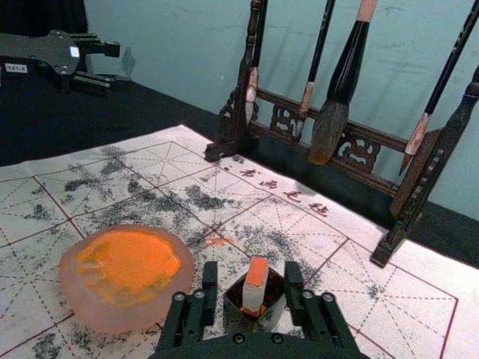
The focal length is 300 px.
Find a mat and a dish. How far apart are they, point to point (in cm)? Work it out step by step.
Mat: at (404, 292), depth ≈ 25.1 cm
Dish: at (128, 321), depth ≈ 19.0 cm
Gap in the image plane ≈ 21.4 cm
Depth gap = 25.1 - 19.0 = 6.1 cm
Distance = √(gap in the image plane² + depth gap²) = √(21.4² + 6.1²) = 22.3 cm
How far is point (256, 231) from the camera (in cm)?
29.9
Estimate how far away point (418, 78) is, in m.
0.364
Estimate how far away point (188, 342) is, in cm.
10.9
